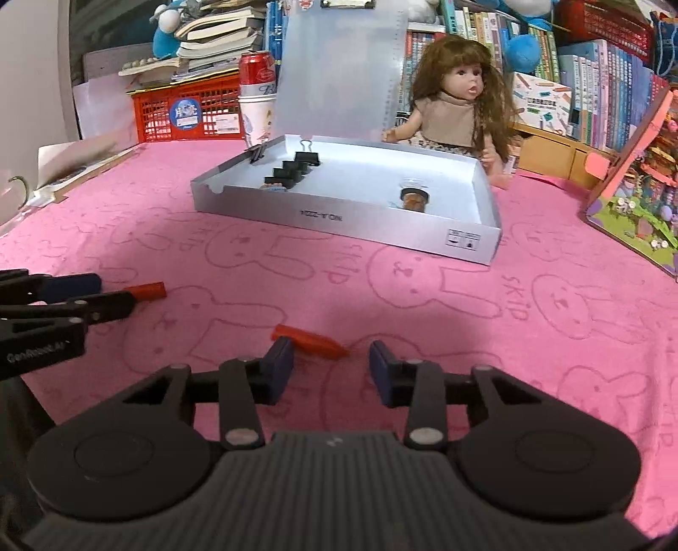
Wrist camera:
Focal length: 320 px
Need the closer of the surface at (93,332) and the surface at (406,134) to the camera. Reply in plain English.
Depth-wise, of the surface at (93,332) and the surface at (406,134), the nearer is the surface at (93,332).

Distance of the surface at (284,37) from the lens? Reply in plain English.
The distance between the lens and the surface at (284,37) is 47.1 centimeters.

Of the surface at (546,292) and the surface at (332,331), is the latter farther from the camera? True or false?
false

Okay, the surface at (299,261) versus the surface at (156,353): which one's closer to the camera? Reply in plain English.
Between the surface at (299,261) and the surface at (156,353), the one closer to the camera is the surface at (156,353).

